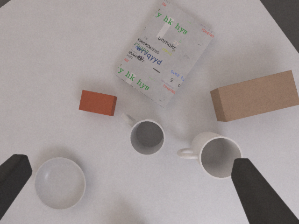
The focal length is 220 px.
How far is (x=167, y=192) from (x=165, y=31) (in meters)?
0.367

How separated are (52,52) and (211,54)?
376mm

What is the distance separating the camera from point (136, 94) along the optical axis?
51.7cm

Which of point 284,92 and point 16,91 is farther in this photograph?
point 16,91

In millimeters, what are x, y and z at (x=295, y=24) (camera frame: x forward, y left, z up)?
(1189, -785, 468)

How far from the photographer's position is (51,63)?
20.79 inches

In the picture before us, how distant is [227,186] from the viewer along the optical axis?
50.4 centimetres

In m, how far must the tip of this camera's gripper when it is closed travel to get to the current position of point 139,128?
0.394

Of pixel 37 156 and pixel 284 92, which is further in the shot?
pixel 37 156

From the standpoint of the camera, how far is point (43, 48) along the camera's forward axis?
52.9 cm

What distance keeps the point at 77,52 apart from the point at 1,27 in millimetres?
198

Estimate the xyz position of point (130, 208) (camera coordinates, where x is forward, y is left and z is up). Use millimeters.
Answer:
(514, 44, -223)

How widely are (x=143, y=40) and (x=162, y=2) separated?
10.6 cm

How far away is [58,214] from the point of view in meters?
0.523

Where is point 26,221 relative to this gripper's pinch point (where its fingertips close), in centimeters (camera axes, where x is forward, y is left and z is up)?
(40.9, 28.3, -23.3)

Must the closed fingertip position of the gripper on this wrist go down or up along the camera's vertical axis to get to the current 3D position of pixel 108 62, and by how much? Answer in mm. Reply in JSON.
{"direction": "up", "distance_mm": 145}

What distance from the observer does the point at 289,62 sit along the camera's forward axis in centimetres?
50.0

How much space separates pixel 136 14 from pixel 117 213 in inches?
18.41

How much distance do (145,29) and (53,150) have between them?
0.354m

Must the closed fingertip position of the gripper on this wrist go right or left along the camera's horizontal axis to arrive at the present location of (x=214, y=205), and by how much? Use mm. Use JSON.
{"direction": "right", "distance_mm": 159}

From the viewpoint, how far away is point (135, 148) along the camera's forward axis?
0.427 meters

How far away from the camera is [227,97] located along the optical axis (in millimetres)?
437

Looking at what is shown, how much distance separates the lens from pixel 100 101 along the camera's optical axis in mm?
488

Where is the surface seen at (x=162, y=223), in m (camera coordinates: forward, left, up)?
(0.510, -0.030, -0.257)

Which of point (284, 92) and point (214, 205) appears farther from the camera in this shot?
point (214, 205)
